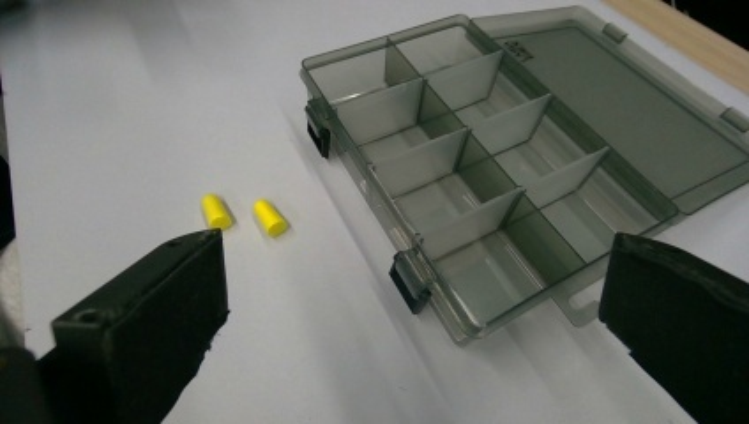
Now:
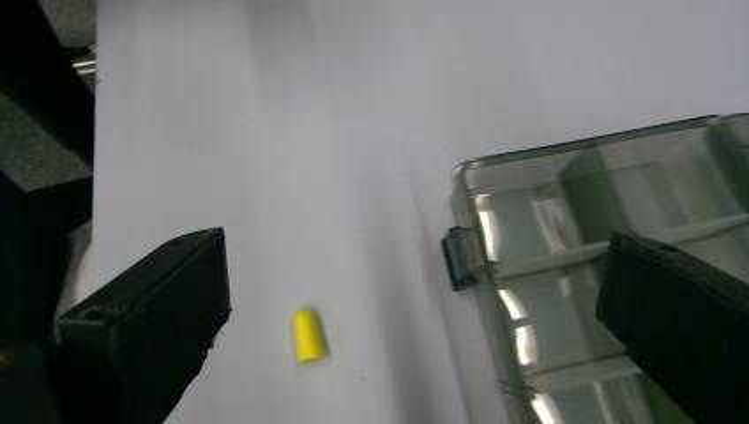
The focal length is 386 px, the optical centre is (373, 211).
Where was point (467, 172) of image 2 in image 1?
[310, 72]
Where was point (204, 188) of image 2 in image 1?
[113, 142]
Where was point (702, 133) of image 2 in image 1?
[461, 32]
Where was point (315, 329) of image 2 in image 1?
[219, 203]
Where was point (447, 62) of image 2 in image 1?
[298, 38]
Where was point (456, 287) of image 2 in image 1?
[323, 153]
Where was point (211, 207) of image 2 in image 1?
[121, 153]
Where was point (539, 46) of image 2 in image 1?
[361, 20]
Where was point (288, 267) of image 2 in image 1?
[193, 177]
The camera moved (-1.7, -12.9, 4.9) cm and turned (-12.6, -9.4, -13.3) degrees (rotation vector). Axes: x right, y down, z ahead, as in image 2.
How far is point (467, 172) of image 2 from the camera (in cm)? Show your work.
Same point in image 1: (310, 72)
Lens distortion: small
With the camera's turn undone = (310, 72) rotated by (12.6, 9.4, 13.3) degrees = (418, -37)
Disparity in y = -37 - 172 = -209 px
Pixels from centre = -37 - 211 = -248 px
Depth = (focal length * move down - pixels from centre * move ahead) / disparity = (386 * (-12.9) - (-248) * 4.9) / (-209) = (-4979.4 - (-1215.2)) / (-209) = -3764.2 / (-209) = 18.0 cm
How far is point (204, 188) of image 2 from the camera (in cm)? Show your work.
Same point in image 1: (113, 142)
Lens distortion: small
With the camera's turn undone = (113, 142) rotated by (12.6, 9.4, 13.3) degrees = (212, 8)
Disparity in y = 8 - 188 = -180 px
Pixels from centre = 8 - 211 = -203 px
Depth = (focal length * move down - pixels from centre * move ahead) / disparity = (386 * (-12.9) - (-203) * 4.9) / (-180) = (-4979.4 - (-994.7)) / (-180) = -3984.7 / (-180) = 22.1 cm
